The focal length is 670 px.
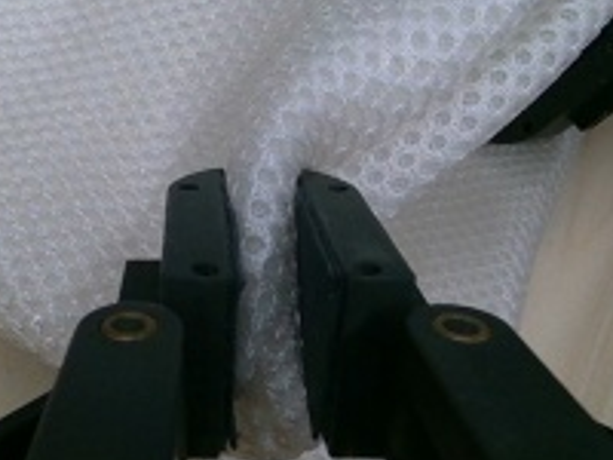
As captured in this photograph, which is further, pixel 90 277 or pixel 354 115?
pixel 90 277

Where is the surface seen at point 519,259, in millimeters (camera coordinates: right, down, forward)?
(54, 7, 182)

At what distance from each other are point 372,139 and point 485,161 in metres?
0.081

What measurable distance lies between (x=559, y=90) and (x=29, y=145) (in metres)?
0.132

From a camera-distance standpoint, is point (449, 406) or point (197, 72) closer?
point (449, 406)

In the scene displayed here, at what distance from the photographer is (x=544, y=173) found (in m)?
0.193

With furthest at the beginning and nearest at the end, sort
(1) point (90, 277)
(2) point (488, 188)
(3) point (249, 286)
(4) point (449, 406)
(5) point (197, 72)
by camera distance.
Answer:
(2) point (488, 188) > (5) point (197, 72) > (1) point (90, 277) > (3) point (249, 286) > (4) point (449, 406)

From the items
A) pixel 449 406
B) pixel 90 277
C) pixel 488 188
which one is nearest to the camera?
pixel 449 406

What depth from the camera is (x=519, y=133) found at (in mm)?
187

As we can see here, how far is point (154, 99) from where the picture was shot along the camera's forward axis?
16.0cm

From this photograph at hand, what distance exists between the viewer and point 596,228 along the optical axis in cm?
19.9

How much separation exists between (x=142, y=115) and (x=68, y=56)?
27 mm

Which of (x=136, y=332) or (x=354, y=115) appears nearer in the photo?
(x=136, y=332)

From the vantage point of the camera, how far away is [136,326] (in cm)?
7.3

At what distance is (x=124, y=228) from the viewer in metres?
0.141

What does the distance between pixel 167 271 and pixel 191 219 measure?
1.4cm

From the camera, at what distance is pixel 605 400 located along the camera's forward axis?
18.2 centimetres

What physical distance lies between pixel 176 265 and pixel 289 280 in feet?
0.077

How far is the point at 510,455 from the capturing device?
0.190 feet

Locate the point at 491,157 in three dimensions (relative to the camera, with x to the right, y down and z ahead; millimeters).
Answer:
(49, -20, 188)

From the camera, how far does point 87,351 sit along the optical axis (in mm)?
67

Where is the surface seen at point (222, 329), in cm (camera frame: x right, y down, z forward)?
(-1.0, 1.2, 8.0)
